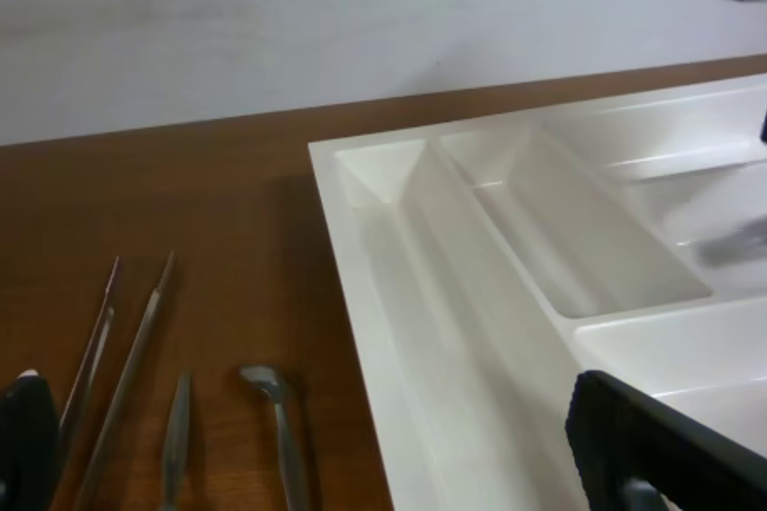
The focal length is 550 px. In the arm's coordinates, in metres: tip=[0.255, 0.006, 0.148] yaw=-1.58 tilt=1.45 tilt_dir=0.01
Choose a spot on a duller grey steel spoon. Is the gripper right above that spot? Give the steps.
Duller grey steel spoon: at (265, 377)
Going straight down, the gripper lands: below the image
Offset right in the image ≈ -0.045 m
Offset up in the image ≈ 0.140 m
Image right, in the arm's axes = (cos(yaw), sin(yaw)) = (cos(-1.58), sin(-1.58)) = (-0.009, -1.000)
Image up, in the arm's axes = (-sin(yaw), cos(yaw)) = (1.000, -0.009)
Move = offset right × image right + offset up × image up = -0.045 × (-0.009, -1.000) + 0.140 × (1.000, -0.009) = (0.140, 0.044) m
Target = tip + move = (0.255, 0.006) + (0.140, 0.044) = (0.395, 0.050) m
Distance to move = √(0.140² + 0.044²) = 0.147 m
Lined up (within 0.02 m)? 0.147 ≥ 0.02, so no
